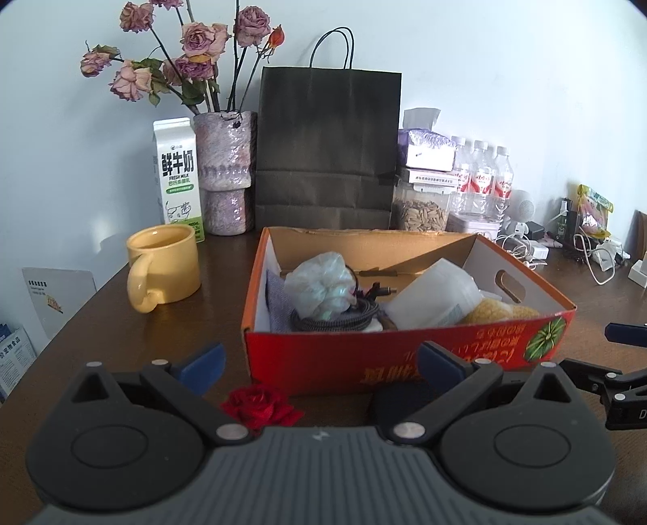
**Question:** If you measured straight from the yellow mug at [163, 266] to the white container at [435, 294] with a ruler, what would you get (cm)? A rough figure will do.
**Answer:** 30

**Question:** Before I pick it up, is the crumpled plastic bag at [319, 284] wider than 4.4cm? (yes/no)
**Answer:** Yes

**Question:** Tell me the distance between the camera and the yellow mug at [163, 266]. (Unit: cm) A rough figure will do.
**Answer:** 32

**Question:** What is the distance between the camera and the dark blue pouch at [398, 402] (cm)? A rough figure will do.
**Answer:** 20

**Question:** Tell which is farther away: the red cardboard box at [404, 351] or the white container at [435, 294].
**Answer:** white container

